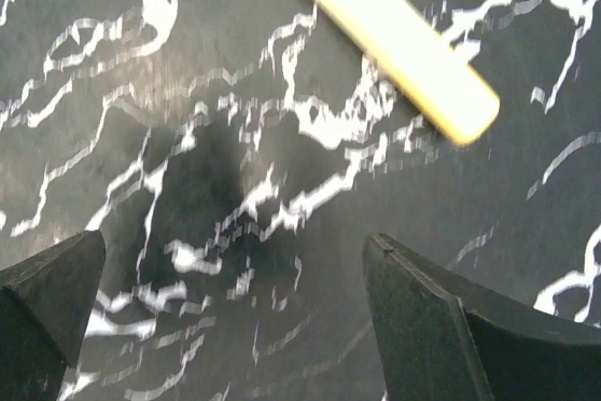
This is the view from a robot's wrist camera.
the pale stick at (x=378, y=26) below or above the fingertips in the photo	above
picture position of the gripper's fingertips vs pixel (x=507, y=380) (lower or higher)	higher
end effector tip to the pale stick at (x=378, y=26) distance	4 in
